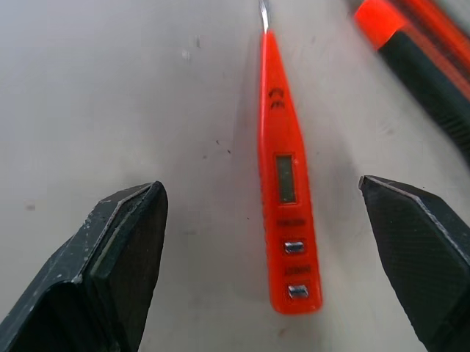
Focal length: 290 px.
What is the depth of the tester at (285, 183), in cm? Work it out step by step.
Real size: about 10.3 cm
Edge pixels: (271, 31), (297, 312)
Apparent size = sqrt((297 - 271)^2 + (312 - 31)^2) = 282 px
Depth = focal length * real size / apparent size = 290 * 10.3 / 282 = 10.6 cm
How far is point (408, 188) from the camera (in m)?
0.079
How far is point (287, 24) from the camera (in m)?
0.114
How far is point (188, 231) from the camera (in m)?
0.099
